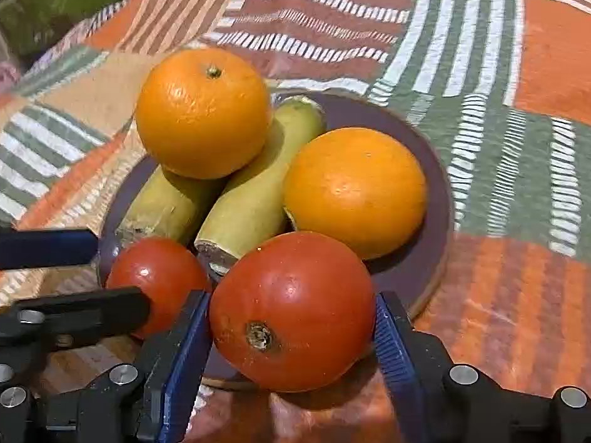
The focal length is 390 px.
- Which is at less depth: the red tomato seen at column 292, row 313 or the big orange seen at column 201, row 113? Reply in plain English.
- Out of the red tomato seen at column 292, row 313 and the big orange seen at column 201, row 113, closest to the camera is the red tomato.
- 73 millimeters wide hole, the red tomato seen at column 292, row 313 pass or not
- Yep
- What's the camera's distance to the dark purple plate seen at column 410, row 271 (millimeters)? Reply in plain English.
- In this image, the depth of the dark purple plate seen at column 410, row 271 is roughly 162 millimeters.
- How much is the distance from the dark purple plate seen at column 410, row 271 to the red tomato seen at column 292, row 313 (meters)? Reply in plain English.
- Between the dark purple plate seen at column 410, row 271 and the red tomato seen at column 292, row 313, the distance is 0.082 meters.
